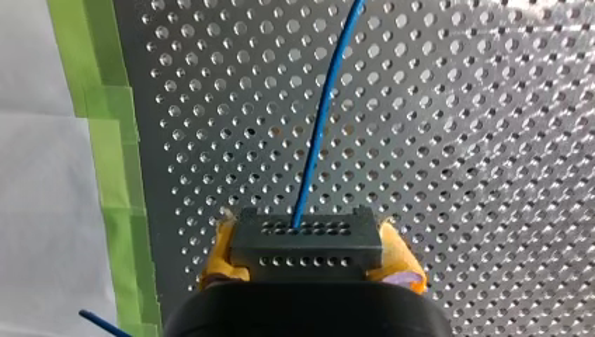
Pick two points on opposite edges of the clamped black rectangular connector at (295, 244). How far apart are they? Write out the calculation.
Actual span ≈ 4.4 cm
Edge pixels: (230, 245), (380, 243)
Span in the image = √((380 − 230)² + (245 − 243)²) = 150 px
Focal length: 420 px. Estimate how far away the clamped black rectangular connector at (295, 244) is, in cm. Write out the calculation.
Distance from the camera = focal length × actual span ÷ span in the image = 420 × 4.4 ÷ 150 = 12.3 cm
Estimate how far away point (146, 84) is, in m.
0.34
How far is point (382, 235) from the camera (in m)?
0.14
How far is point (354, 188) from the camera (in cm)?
35.9
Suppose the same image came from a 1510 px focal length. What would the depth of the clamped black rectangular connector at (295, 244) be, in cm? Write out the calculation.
Distance from the camera = focal length × actual span ÷ span in the image = 1510 × 4.4 ÷ 150 = 44.3 cm
